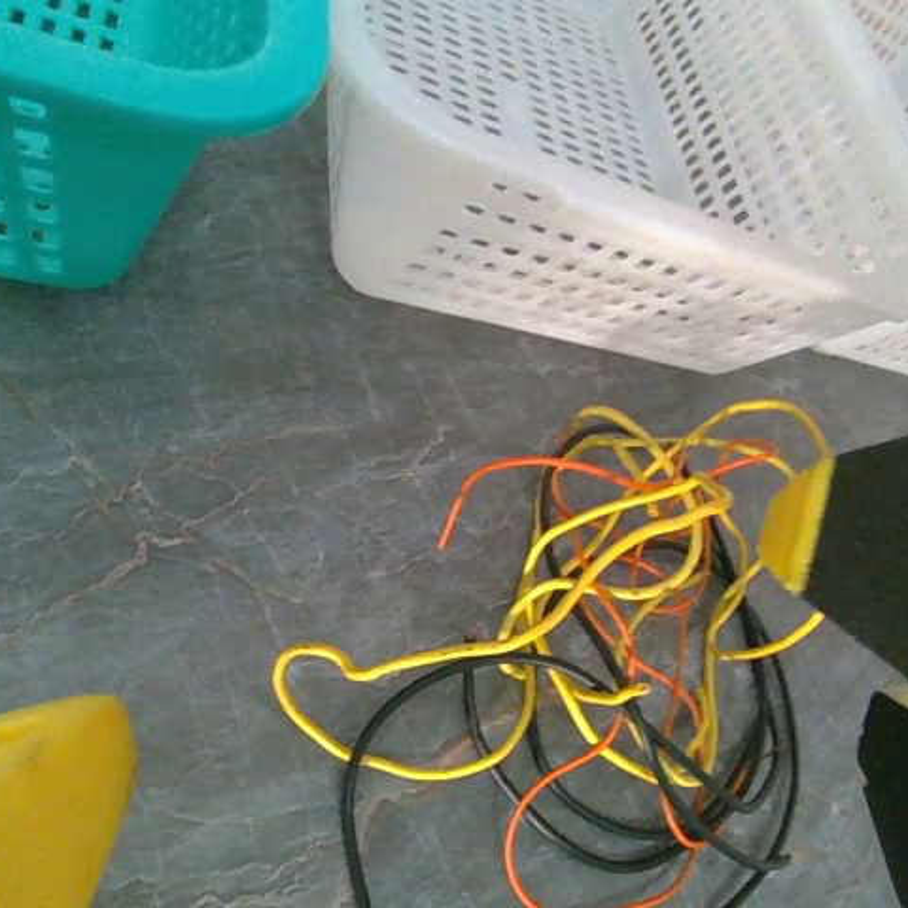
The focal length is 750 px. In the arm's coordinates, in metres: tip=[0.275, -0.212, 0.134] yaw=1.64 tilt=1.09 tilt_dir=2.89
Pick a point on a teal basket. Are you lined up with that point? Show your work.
Teal basket: at (86, 103)
Where the gripper would land if lowered straight down: (248, 816)
Error right in the picture ≈ -0.070 m
Error up in the picture ≈ 0.097 m
Picture right, in the arm's axes = (cos(yaw), sin(yaw)) = (cos(1.64), sin(1.64)) = (-0.069, 0.998)
Picture up, in the arm's axes = (-sin(yaw), cos(yaw)) = (-0.998, -0.069)
Move = error right × picture right + error up × picture up = -0.070 × (-0.069, 0.998) + 0.097 × (-0.998, -0.069) = (-0.092, -0.077) m
New position = tip + move = (0.275, -0.212) + (-0.092, -0.077) = (0.183, -0.289) m
Distance to move = √((-0.092)² + (-0.077)²) = 0.120 m
Lined up (within 0.02 m)? 0.120 ≥ 0.02, so no
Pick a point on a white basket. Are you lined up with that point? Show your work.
White basket: at (691, 184)
Where the gripper would land if lowered straight down: (248, 816)
Error right in the picture ≈ 0.179 m
Error up in the picture ≈ 0.311 m
Picture right, in the arm's axes = (cos(yaw), sin(yaw)) = (cos(1.64), sin(1.64)) = (-0.069, 0.998)
Picture up, in the arm's axes = (-sin(yaw), cos(yaw)) = (-0.998, -0.069)
Move = error right × picture right + error up × picture up = 0.179 × (-0.069, 0.998) + 0.311 × (-0.998, -0.069) = (-0.323, 0.157) m
New position = tip + move = (0.275, -0.212) + (-0.323, 0.157) = (-0.048, -0.055) m
Distance to move = √((-0.323)² + 0.157²) = 0.359 m
Lined up (within 0.02 m)? 0.359 ≥ 0.02, so no
